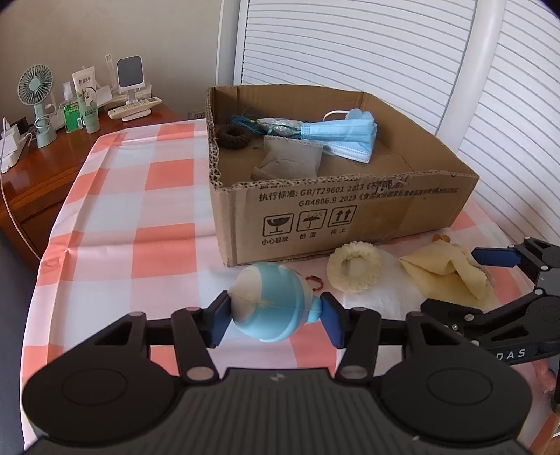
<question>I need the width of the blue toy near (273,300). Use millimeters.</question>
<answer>About 40mm.</answer>
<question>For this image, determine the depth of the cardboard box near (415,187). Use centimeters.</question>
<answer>17.9cm, roughly.</answer>
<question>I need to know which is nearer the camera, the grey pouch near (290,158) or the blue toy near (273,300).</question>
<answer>The nearer one is the blue toy.</answer>
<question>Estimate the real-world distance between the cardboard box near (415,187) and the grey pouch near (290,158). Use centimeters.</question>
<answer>I get 11.7cm.</answer>
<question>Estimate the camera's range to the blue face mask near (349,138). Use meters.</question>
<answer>Roughly 0.266m from the viewpoint.</answer>
